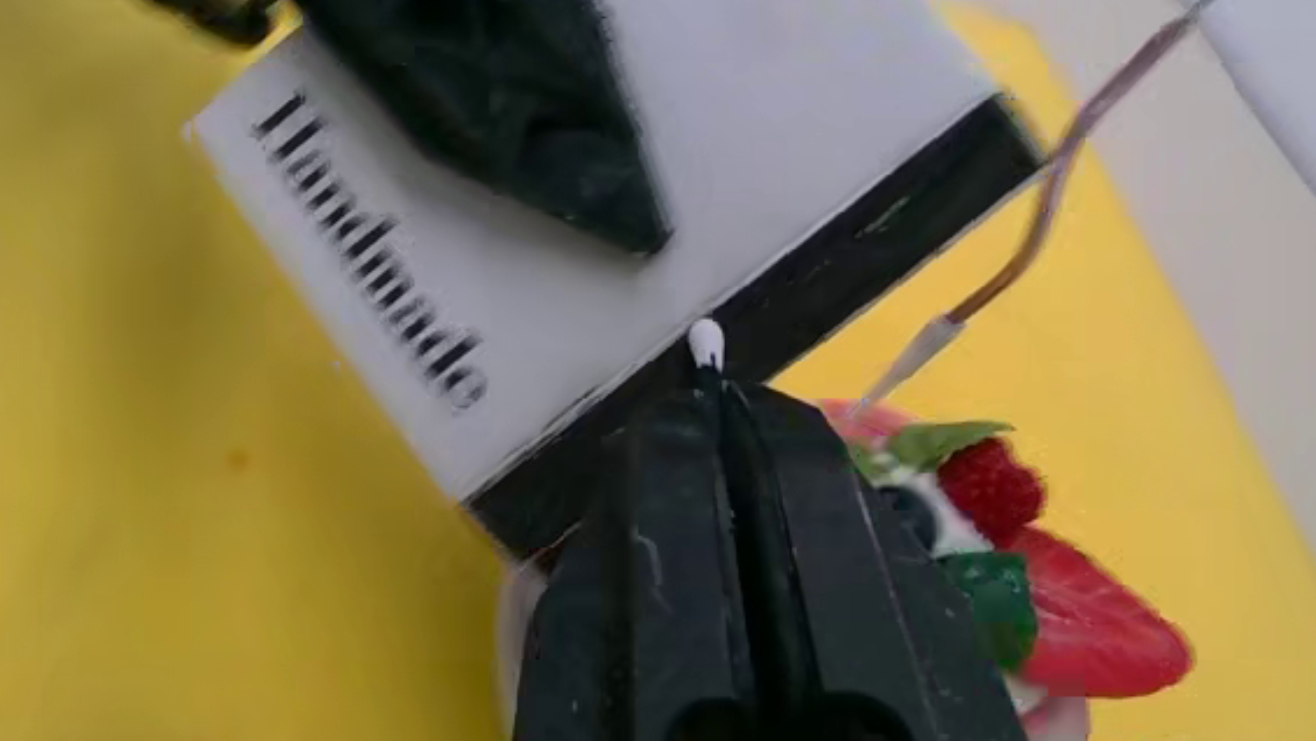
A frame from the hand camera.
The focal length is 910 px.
Versus the strawberry at (998,492), is the black strip closer or farther in camera depth? Return JSON.
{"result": "closer"}
From the black strip, which vertical direction in the image leads to the strawberry at (998,492)? Say up or down. Return JSON.
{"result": "down"}
Quick one: the strawberry at (998,492) wider than 3.3 centimeters? Return JSON.
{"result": false}
